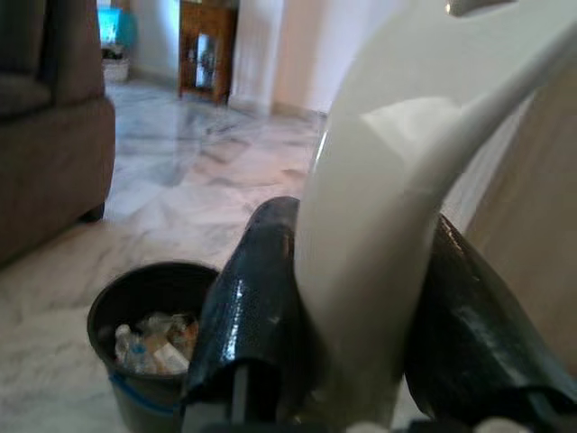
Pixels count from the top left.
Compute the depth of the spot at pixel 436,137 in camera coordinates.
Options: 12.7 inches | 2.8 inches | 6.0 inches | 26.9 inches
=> 2.8 inches
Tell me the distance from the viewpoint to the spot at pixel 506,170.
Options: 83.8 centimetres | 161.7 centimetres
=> 83.8 centimetres
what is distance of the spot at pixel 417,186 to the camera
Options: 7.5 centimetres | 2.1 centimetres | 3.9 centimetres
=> 7.5 centimetres
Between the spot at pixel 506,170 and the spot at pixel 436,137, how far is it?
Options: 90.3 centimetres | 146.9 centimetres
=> 90.3 centimetres
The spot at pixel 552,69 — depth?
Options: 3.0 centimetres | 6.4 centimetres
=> 6.4 centimetres
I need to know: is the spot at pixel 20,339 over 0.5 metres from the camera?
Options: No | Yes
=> Yes
